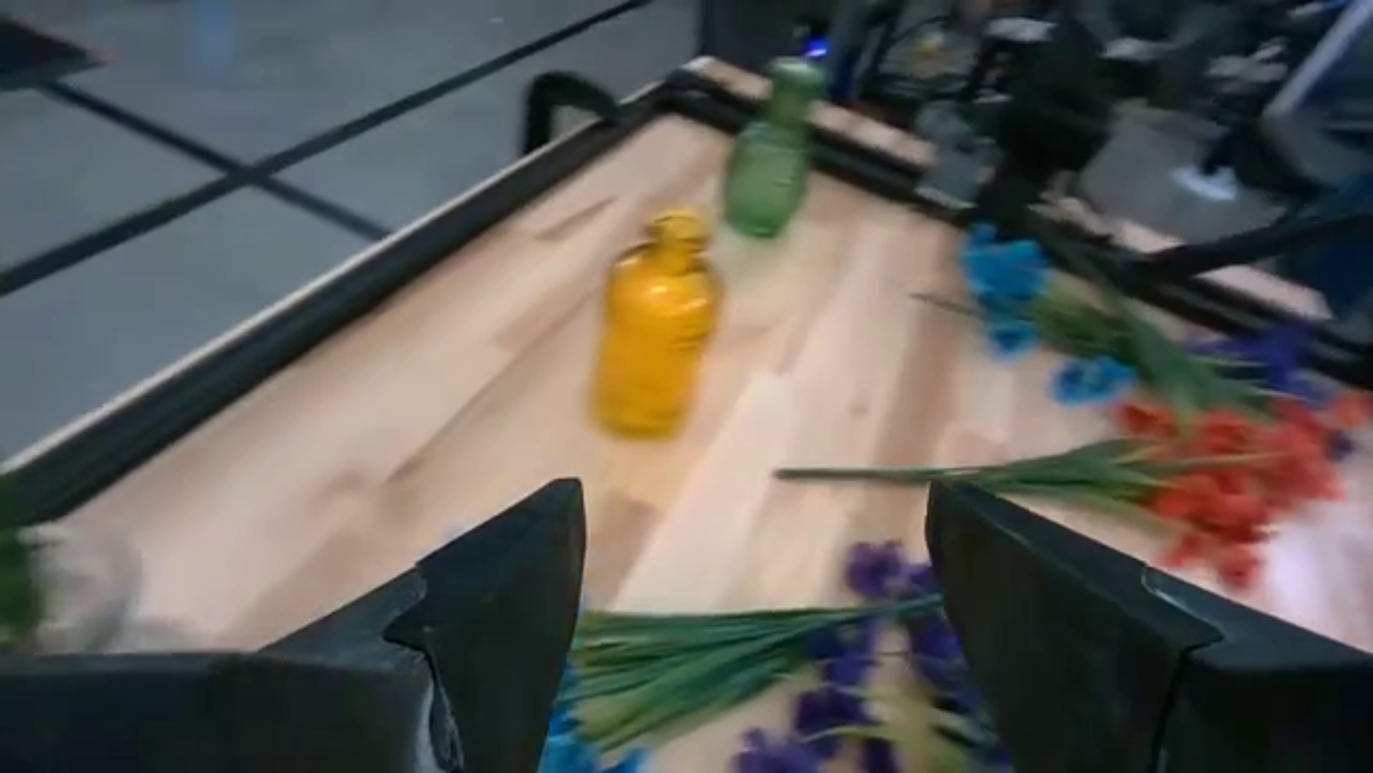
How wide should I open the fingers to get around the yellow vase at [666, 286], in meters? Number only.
0.056
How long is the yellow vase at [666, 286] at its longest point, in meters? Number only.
0.127
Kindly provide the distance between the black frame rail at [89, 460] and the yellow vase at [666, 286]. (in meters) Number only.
0.278
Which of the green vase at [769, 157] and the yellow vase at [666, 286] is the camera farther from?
green vase
